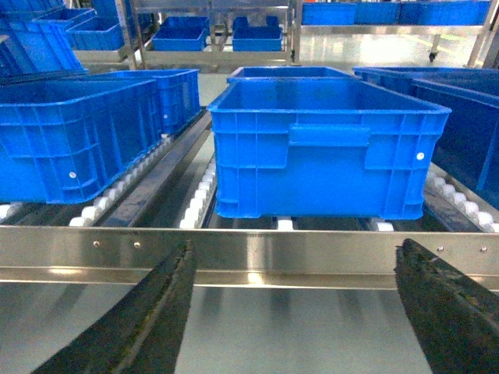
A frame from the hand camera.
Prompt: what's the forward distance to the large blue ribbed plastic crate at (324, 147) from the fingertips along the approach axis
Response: 31.7 cm

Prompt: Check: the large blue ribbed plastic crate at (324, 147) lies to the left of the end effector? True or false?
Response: false

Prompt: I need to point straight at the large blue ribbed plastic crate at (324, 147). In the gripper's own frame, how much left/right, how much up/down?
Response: 7.9 cm to the right / 8.6 cm down

